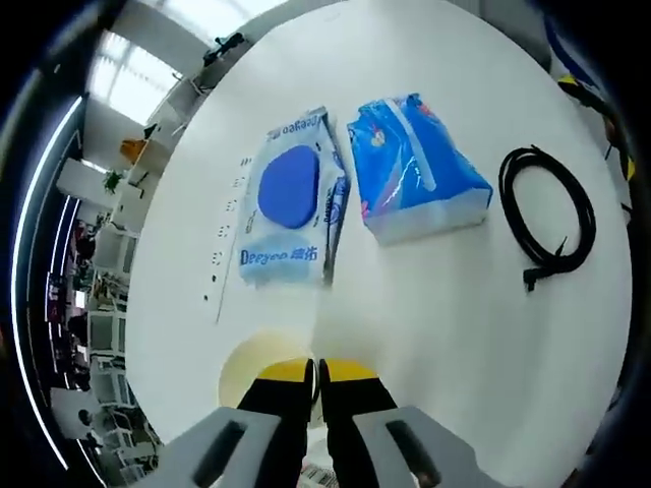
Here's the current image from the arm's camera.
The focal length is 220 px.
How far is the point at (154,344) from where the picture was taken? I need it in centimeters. I'd say 36.4 cm.
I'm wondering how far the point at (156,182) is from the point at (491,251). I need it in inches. That's roughly 148.8 in.
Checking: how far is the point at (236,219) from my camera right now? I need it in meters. It's 0.293 m away.
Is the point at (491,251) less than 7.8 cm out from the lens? no
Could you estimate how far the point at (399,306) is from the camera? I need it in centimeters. Roughly 17.1 cm from the viewpoint.
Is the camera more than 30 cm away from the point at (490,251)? no
